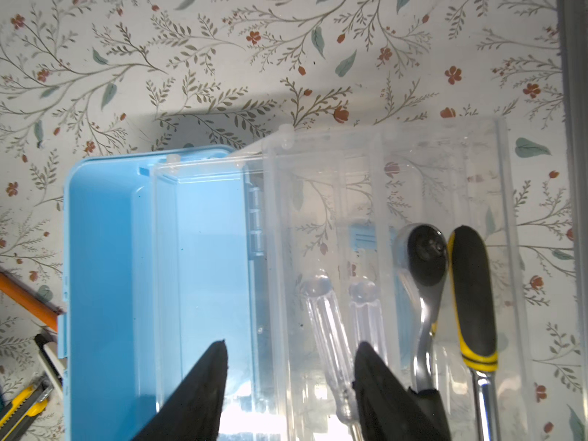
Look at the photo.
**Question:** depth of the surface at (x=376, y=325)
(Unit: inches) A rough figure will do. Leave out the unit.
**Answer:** 5

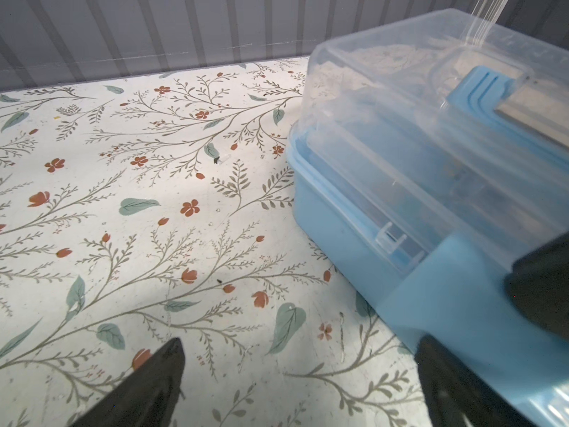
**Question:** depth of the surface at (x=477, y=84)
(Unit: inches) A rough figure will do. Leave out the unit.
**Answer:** 4

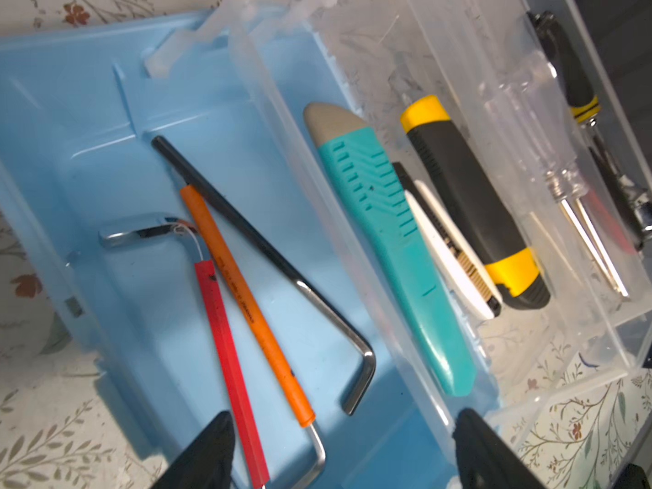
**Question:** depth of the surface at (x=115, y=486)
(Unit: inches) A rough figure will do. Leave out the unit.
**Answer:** 6

